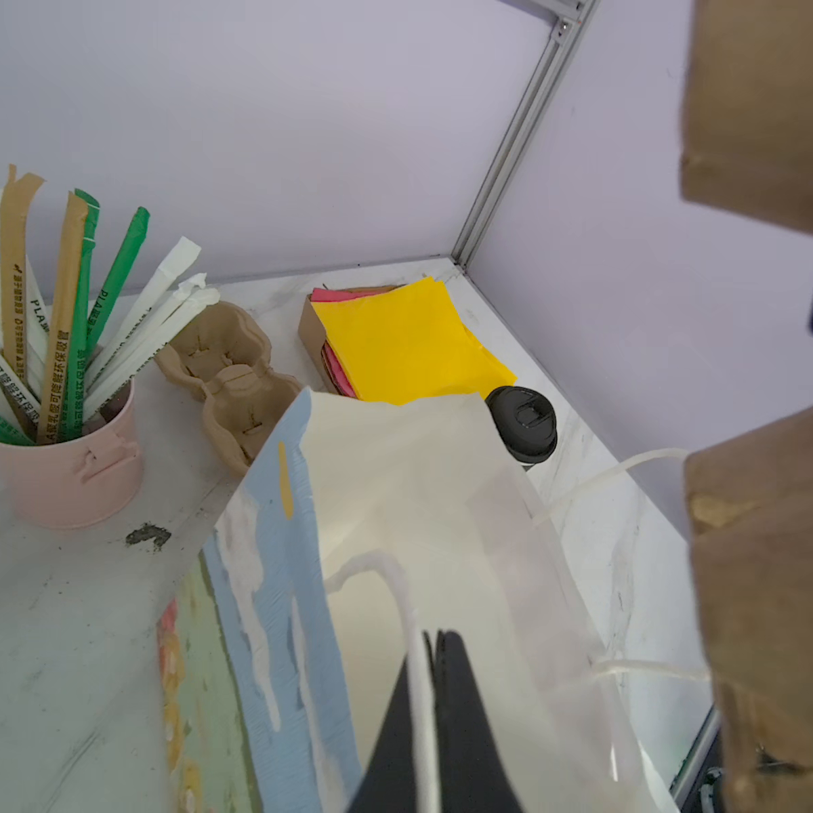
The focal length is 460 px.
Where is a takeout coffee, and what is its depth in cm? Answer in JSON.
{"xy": [523, 425], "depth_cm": 47.2}
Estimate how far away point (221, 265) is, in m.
0.61
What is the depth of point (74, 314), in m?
0.31
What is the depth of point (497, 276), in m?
0.87
